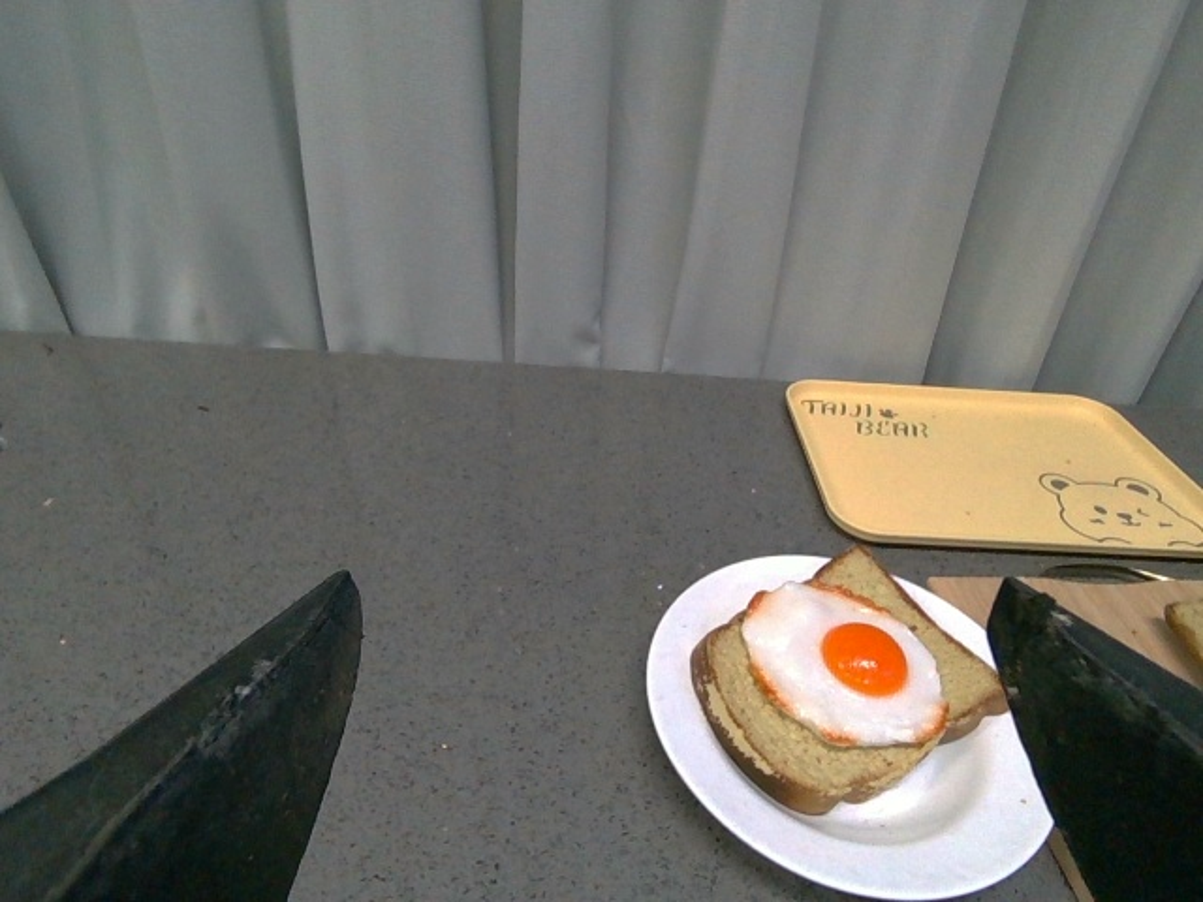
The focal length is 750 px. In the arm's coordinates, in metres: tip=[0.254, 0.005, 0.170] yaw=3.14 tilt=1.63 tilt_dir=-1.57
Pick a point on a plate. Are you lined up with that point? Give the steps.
Plate: at (940, 835)
Going straight down, the gripper lands: below the picture
Error right in the picture ≈ 0.149 m
Error up in the picture ≈ 0.139 m
Picture right, in the arm's axes = (cos(yaw), sin(yaw)) = (cos(3.14), sin(3.14)) = (-1.000, 0.002)
Picture up, in the arm's axes = (-sin(yaw), cos(yaw)) = (-0.002, -1.000)
Move = error right × picture right + error up × picture up = 0.149 × (-1.000, 0.002) + 0.139 × (-0.002, -1.000) = (-0.149, -0.139) m
New position = tip + move = (0.254, 0.005) + (-0.149, -0.139) = (0.105, -0.134) m
Length of the move = √((-0.149)² + (-0.139)²) = 0.204 m
Lined up (within 0.02 m)? 0.204 ≥ 0.02, so no
